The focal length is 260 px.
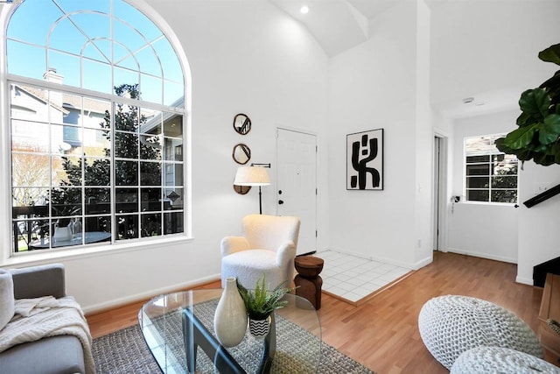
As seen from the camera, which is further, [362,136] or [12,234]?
[362,136]

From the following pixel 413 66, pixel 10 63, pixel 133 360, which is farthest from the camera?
pixel 413 66

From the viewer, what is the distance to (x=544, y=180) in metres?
2.90

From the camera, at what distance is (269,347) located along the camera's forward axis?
1.32 m

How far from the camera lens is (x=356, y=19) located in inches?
152

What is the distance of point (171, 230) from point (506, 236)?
4833 mm

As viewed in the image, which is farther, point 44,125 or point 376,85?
point 376,85

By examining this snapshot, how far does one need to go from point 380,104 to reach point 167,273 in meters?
3.69

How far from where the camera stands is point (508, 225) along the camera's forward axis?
3893 mm

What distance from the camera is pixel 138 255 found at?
2.65m

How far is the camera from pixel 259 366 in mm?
1206

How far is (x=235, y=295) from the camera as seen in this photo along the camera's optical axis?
4.14 feet

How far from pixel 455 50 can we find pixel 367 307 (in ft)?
11.7

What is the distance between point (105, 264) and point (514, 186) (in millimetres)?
5566

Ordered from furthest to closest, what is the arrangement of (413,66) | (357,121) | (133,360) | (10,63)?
(357,121) > (413,66) > (10,63) > (133,360)

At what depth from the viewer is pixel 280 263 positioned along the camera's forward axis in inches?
94.7

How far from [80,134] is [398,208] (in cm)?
394

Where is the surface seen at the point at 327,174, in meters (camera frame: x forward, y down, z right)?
(4.64, -0.22, 0.86)

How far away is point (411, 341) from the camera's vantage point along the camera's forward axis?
6.49 ft

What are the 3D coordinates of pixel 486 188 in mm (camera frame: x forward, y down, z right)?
(4273, 29, 3451)

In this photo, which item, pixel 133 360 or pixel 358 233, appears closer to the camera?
pixel 133 360

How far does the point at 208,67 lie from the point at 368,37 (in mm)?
2586

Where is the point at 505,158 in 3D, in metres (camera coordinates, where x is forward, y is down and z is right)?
(4.09, -0.46, 3.60)
